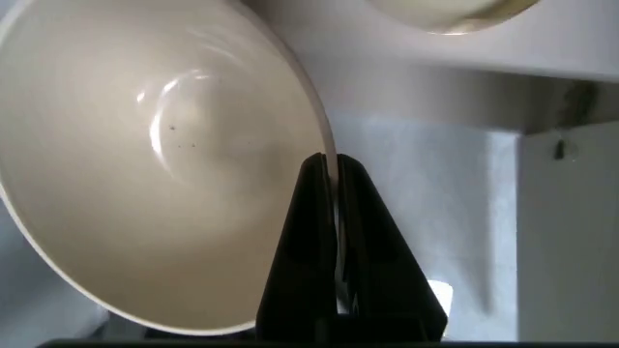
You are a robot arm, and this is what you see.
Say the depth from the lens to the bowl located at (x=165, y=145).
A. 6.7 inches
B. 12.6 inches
A

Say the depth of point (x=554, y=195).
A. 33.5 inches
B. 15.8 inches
B

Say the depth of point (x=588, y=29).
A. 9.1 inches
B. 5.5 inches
A

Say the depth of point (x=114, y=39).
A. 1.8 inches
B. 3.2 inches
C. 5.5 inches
C

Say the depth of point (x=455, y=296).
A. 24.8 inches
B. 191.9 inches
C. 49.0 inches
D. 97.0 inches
A

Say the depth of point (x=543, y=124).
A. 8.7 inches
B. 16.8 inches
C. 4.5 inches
B

